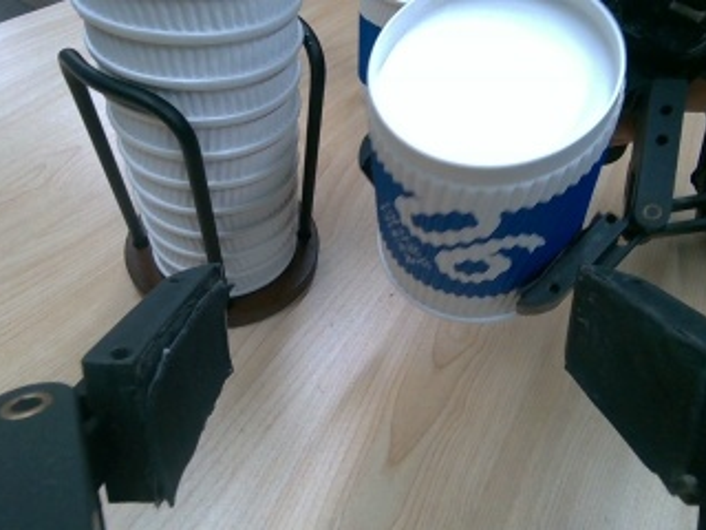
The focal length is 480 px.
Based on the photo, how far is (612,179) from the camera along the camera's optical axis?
0.361m

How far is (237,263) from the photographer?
9.06 inches

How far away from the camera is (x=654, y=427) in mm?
74

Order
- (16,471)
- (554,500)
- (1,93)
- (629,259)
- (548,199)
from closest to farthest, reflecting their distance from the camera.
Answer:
(16,471) < (548,199) < (554,500) < (629,259) < (1,93)

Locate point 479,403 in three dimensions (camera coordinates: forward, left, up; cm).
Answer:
(23.8, -6.3, -6.9)

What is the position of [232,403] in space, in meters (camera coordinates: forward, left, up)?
(0.224, 0.057, -0.065)

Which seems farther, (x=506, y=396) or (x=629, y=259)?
(x=629, y=259)

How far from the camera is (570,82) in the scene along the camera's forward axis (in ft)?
0.364

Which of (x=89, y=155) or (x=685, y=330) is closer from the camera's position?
(x=685, y=330)

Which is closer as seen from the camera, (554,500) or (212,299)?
(212,299)

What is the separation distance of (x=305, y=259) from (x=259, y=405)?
8.5cm

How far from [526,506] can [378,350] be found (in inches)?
3.83

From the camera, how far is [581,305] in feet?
0.303

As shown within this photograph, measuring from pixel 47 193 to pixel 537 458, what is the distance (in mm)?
316

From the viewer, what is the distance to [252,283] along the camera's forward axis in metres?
0.246

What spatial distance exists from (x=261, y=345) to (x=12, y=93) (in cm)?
29.0

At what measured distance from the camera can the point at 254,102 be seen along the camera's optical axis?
0.172 m

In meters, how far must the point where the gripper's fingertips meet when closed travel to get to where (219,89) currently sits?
0.096

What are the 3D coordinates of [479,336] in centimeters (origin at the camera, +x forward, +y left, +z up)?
(26.4, -7.0, -3.9)

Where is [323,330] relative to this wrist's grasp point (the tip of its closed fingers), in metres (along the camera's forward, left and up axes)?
(0.141, 0.024, -0.027)

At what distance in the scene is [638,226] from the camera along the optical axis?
0.464ft

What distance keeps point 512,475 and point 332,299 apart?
12.5cm

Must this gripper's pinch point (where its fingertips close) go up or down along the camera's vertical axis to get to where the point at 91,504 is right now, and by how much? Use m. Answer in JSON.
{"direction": "down", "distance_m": 0.017}

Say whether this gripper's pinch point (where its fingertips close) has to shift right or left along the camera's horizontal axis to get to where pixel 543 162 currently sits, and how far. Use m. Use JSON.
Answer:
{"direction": "right", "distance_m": 0.034}

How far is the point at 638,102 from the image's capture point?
154 mm

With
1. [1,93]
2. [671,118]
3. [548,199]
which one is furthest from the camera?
[1,93]

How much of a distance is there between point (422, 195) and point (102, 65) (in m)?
0.119
